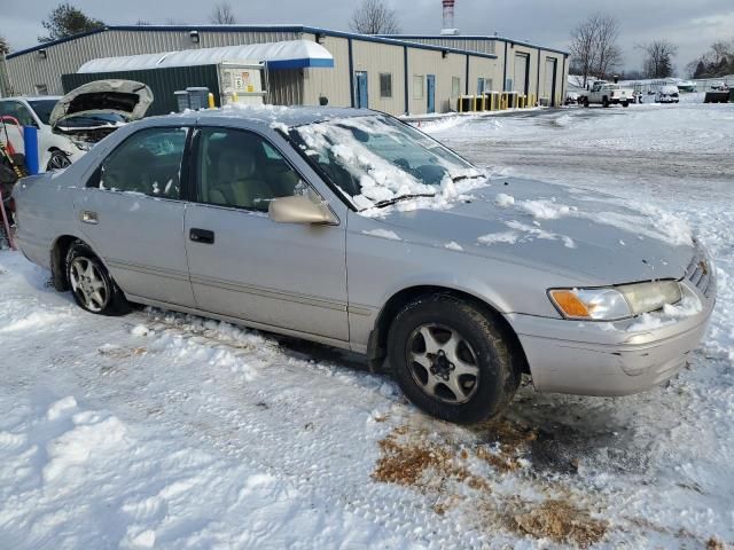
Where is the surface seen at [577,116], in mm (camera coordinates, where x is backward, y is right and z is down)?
(-28359, 10166, -7673)

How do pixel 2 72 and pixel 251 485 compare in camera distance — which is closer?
pixel 251 485

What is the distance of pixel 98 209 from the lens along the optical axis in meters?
4.16

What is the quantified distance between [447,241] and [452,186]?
85 centimetres

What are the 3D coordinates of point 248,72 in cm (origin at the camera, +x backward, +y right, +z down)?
(-1845, -373, -636)

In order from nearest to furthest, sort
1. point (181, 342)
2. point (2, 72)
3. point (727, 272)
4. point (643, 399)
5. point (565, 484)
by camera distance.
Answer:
point (565, 484) → point (643, 399) → point (181, 342) → point (727, 272) → point (2, 72)

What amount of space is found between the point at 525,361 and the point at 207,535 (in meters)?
1.59

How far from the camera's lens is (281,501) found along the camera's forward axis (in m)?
2.44

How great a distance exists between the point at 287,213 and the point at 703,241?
449 cm

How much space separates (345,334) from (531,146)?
14.5 meters

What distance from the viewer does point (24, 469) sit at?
2.62 meters

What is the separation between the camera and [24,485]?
2.52 meters

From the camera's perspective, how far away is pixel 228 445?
284 centimetres

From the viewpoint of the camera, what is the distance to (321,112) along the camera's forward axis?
3.90 metres

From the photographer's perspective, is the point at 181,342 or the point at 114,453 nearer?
the point at 114,453

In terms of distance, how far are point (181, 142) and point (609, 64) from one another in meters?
87.4

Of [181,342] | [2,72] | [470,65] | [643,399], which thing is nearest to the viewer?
[643,399]

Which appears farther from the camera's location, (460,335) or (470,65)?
(470,65)

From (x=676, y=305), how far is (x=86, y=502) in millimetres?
2687

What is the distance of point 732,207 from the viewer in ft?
23.4

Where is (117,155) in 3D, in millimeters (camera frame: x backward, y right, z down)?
(-4223, -1794, -862)

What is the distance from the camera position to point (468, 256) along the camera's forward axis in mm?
2754

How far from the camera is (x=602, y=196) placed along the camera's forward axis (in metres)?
3.86
